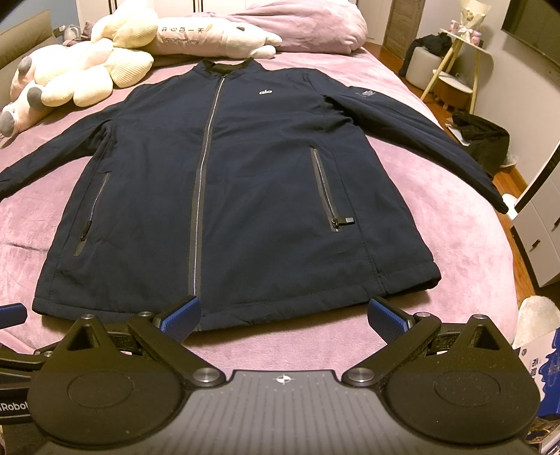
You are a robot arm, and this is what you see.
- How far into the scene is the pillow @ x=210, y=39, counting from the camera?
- The distance between the lens and the pillow @ x=210, y=39 is 64.2 centimeters.
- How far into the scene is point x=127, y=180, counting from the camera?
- The distance between the lens and point x=127, y=180 is 34.2 centimeters.
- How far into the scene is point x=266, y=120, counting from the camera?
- The distance between the lens and point x=266, y=120 is 44.0 centimeters.
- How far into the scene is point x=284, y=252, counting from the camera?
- The distance between the lens and point x=284, y=252 is 29.0 centimeters.
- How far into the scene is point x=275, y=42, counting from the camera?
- The distance between the lens and point x=275, y=42 is 72.0 centimeters.
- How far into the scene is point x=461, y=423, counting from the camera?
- The distance between the lens and point x=461, y=423 is 3.3 centimeters.
